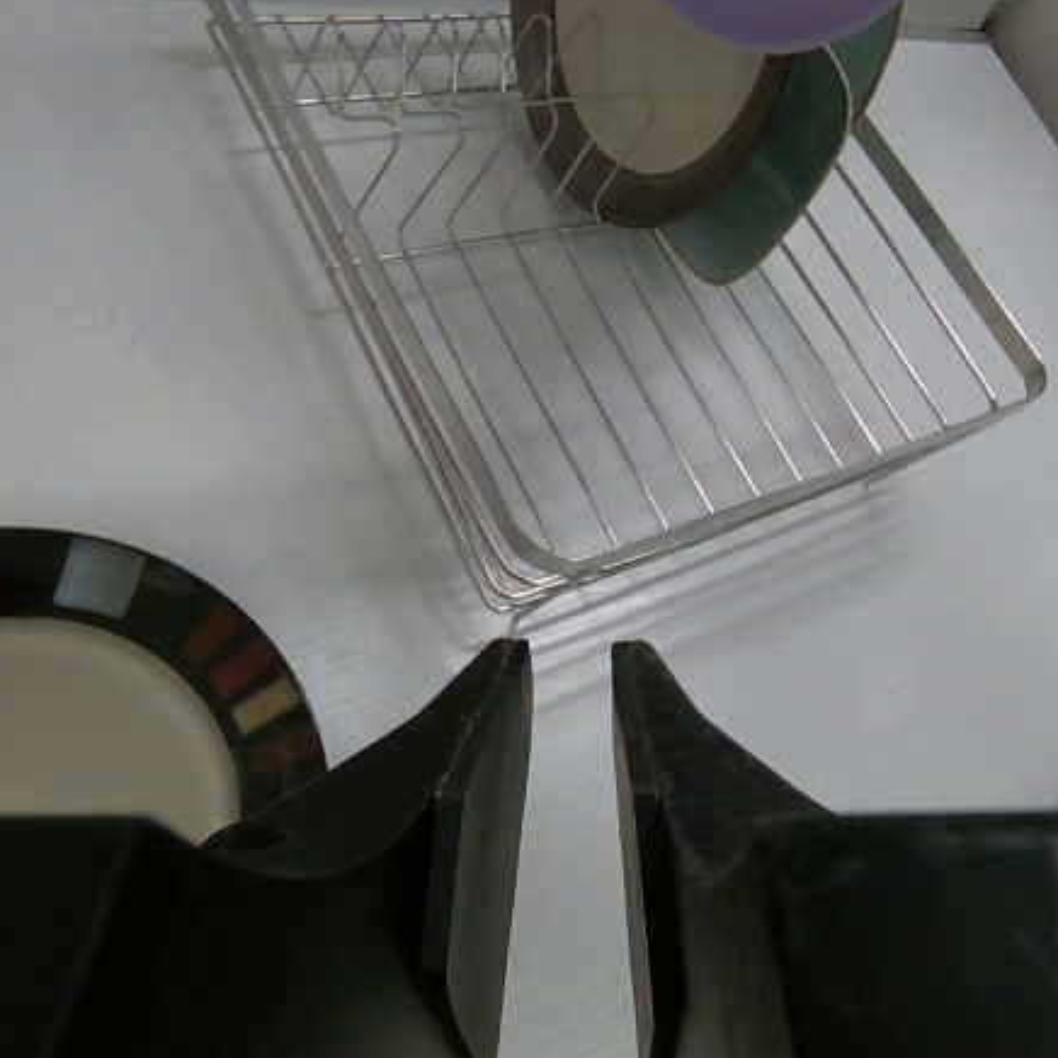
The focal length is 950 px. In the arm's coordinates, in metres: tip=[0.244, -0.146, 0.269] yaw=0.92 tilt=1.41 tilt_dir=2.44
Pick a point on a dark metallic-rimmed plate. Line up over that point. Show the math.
Dark metallic-rimmed plate: pixel (649, 112)
Where the gripper would land: (368, 910)
Error right in the image: about 0.086 m
Error up in the image: about 0.379 m
Image right, in the arm's axes = (cos(yaw), sin(yaw)) = (cos(0.92), sin(0.92)) = (0.606, 0.796)
Image up, in the arm's axes = (-sin(yaw), cos(yaw)) = (-0.796, 0.606)
Move = error right * image right + error up * image up = 0.086 * (0.606, 0.796) + 0.379 * (-0.796, 0.606) = (-0.250, 0.298) m
New position = tip + move = (0.244, -0.146) + (-0.250, 0.298) = (-0.006, 0.152) m
Distance to move = sqrt((-0.250)^2 + 0.298^2) = 0.389 m
Lined up already (within 0.02 m)? 0.389 >= 0.02, so no
